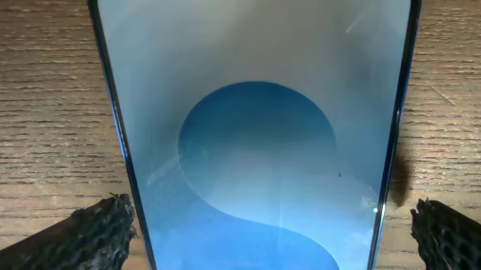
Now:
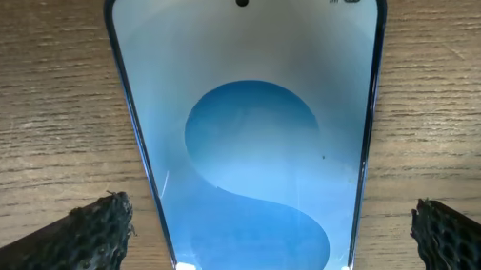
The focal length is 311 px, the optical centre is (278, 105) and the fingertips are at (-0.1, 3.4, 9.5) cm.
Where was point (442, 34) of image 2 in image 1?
[431, 77]
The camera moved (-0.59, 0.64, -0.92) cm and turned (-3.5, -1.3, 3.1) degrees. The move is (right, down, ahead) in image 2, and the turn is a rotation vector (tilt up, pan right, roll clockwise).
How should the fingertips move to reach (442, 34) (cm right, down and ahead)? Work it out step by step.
In image 1: (431, 77)
Lens distortion: small
Without the rotation = (431, 77) rotated by (3.5, 1.3, -3.1) degrees = (439, 49)
Shift in y = 49 − 34 = 15 px
Pixels from centre = 49 − 105 = -56 px
Depth = (focal length × move down − pixels from centre × move ahead) / shift = (311 × 0.64 − (-56) × (-0.92)) / 15 = (199.04 − 51.52) / 15 = 147.52 / 15 = 9.8 cm
Right of the camera = (x − centre x) × depth / focal length = (442 − 278) × 9.8 / 311 = 5.2 cm
Down from the camera = (y − centre y) × depth / focal length = (34 − 105) × 9.8 / 311 = -2.2 cm
Offset = (right, down, depth) − fingertips = (5.2, -2.2, 9.8) − (-0.1, 3.4, 9.5) = (5.3, -5.6, 0.3) cm
Would closing now pinch that exact spot? no
